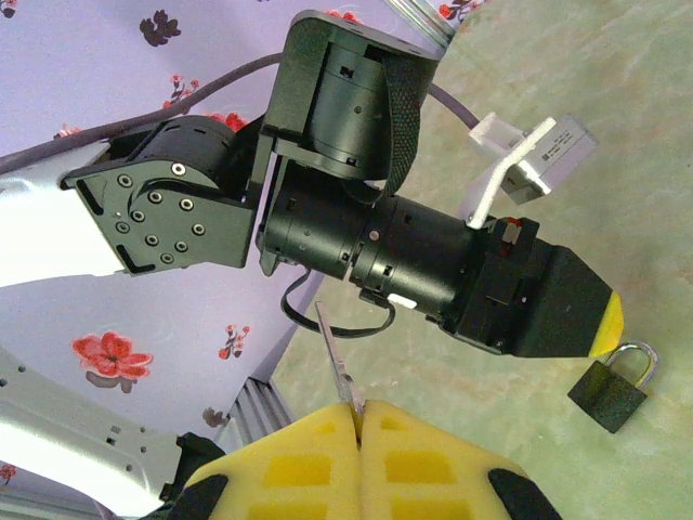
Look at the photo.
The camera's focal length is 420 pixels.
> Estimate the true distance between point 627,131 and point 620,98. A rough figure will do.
Around 42 mm.
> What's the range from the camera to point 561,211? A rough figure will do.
Roughly 339 mm from the viewpoint.
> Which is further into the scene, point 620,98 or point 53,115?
Point 53,115 lies farther out.
